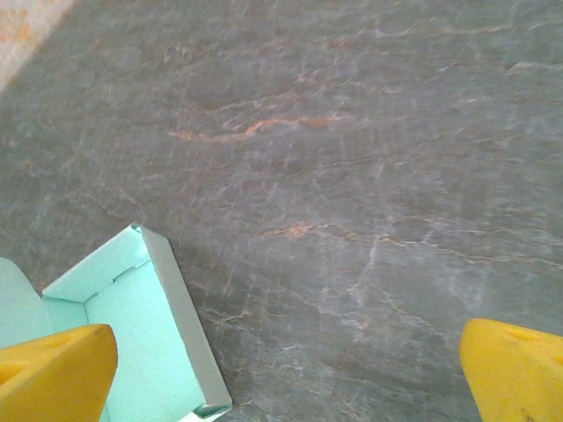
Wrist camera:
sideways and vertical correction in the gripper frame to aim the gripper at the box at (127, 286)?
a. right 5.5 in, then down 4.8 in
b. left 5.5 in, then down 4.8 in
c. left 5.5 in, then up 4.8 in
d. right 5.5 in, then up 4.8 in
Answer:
b
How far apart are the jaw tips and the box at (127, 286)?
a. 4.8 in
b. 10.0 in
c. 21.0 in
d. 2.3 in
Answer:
b
